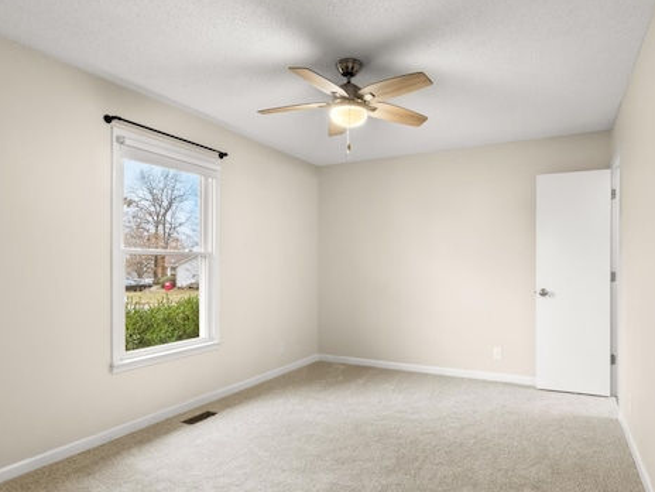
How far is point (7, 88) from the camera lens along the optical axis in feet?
9.17

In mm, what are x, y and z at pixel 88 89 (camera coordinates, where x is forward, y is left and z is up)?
(3234, 1652, 1078)

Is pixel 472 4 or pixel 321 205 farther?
pixel 321 205

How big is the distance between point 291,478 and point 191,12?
8.71 ft

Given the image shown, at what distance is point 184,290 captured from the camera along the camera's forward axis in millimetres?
4095

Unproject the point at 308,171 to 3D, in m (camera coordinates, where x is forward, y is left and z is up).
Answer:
(5.76, 0.23, 0.94)

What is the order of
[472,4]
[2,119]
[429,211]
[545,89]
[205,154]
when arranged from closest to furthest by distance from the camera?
[472,4], [2,119], [545,89], [205,154], [429,211]

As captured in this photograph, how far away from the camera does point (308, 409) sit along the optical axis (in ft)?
12.7

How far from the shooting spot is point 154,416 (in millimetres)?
3590

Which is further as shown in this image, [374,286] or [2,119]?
[374,286]

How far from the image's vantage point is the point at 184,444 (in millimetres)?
3134

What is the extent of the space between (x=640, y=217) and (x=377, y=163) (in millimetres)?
3263

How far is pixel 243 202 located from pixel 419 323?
244cm

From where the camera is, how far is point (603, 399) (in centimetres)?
398

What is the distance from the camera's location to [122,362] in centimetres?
339

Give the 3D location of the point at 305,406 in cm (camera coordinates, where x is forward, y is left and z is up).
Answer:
(395, 19, -143)

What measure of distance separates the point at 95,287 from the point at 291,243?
2.51m

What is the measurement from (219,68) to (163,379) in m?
2.45

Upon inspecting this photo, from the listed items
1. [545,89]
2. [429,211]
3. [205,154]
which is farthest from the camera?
[429,211]

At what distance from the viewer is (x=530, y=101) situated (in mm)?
3596

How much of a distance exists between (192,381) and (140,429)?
0.61 m

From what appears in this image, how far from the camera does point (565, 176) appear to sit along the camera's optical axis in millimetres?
4291

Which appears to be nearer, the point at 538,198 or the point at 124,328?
the point at 124,328
